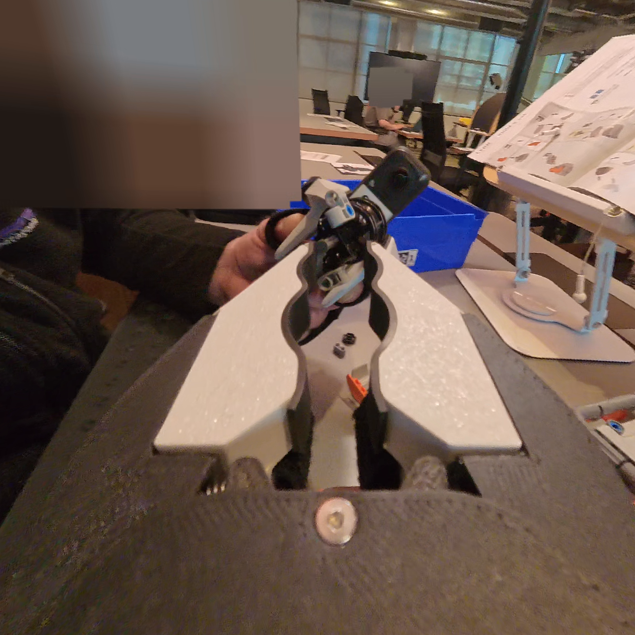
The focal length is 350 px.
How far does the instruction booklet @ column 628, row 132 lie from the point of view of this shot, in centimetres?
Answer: roughly 36 centimetres
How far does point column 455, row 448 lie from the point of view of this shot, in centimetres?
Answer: roughly 6 centimetres
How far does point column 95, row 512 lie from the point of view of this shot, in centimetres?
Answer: roughly 6 centimetres
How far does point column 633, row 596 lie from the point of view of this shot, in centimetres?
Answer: roughly 5 centimetres
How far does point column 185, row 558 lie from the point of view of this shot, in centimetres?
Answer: roughly 5 centimetres
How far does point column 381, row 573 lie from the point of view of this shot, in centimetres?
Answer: roughly 5 centimetres
